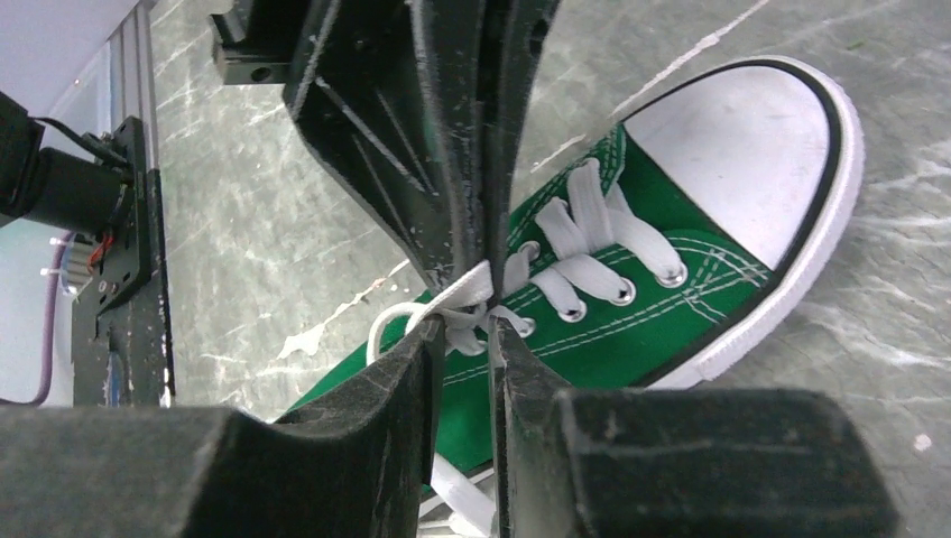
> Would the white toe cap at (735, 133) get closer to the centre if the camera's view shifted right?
yes
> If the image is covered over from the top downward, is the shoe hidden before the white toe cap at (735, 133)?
no
